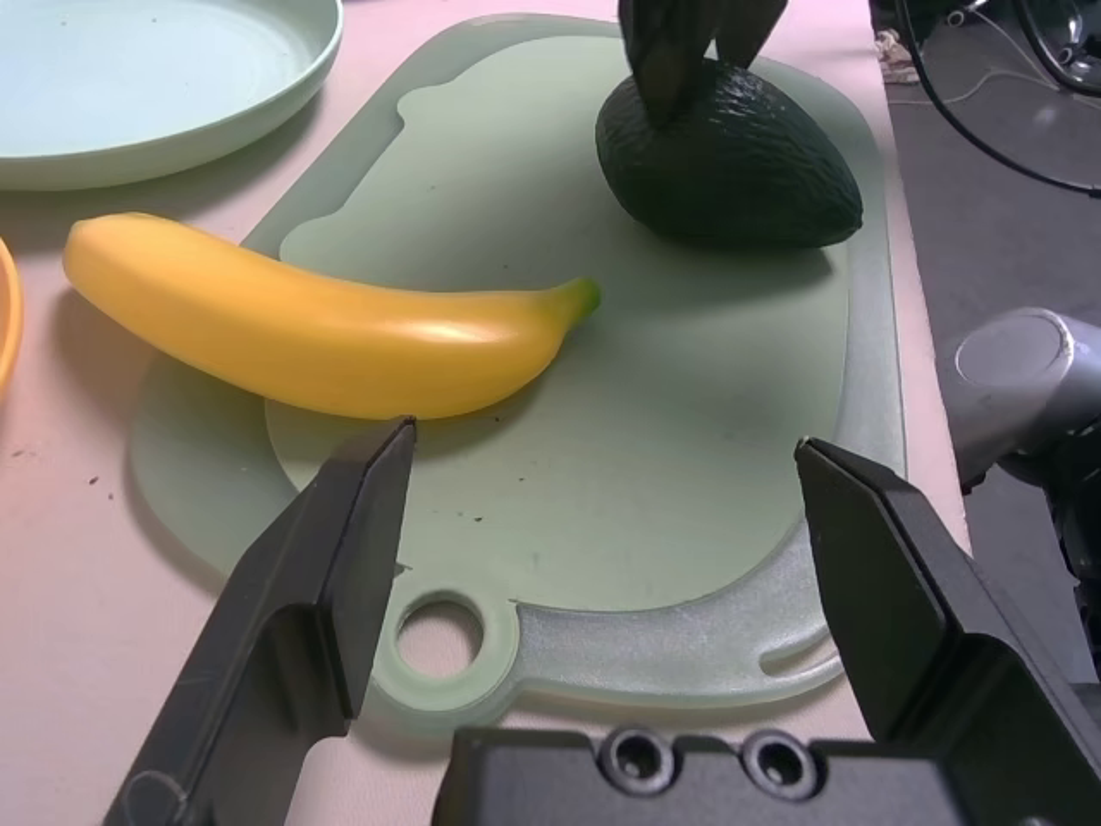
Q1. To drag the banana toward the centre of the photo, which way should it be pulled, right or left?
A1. right

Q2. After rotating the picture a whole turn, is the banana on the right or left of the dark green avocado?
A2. left

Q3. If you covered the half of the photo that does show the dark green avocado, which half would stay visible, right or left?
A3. left

